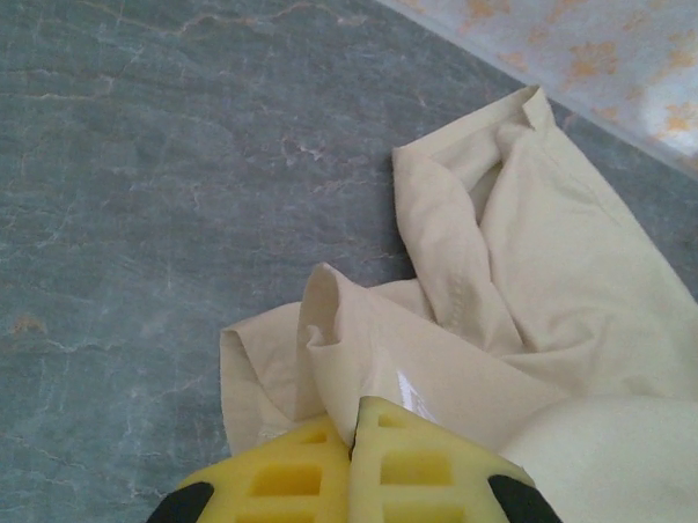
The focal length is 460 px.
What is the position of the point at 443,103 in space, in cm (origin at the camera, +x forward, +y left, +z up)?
(46.6, -9.8, 16.3)

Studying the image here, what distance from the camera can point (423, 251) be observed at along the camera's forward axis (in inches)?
14.06

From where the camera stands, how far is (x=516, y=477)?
0.064 metres

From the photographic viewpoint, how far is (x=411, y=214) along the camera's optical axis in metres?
0.368

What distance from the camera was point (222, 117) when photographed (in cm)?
37.8

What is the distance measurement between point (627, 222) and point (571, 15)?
0.228m

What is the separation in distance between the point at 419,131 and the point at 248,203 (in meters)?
0.188

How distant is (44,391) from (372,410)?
0.898ft

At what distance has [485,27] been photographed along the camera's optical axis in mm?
517

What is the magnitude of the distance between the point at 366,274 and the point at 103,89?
0.254m

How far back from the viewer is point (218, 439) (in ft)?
0.984

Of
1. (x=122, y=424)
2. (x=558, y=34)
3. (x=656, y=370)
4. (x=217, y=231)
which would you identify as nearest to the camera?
(x=122, y=424)

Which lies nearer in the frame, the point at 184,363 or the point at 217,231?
the point at 184,363

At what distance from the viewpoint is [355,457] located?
0.228ft

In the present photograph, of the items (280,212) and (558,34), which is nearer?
(280,212)

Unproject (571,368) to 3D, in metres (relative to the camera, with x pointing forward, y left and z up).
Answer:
(0.368, -0.180, -0.087)

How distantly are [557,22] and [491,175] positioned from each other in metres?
0.207

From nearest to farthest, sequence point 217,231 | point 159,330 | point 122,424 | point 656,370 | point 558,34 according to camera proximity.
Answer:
point 122,424 → point 159,330 → point 217,231 → point 656,370 → point 558,34

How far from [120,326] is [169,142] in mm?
148

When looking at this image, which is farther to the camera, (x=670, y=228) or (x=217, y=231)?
(x=670, y=228)

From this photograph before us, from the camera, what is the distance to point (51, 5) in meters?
0.360

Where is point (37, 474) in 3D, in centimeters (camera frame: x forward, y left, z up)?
(26.3, 18.2, -12.5)

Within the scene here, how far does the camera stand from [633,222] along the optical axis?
46.6 cm
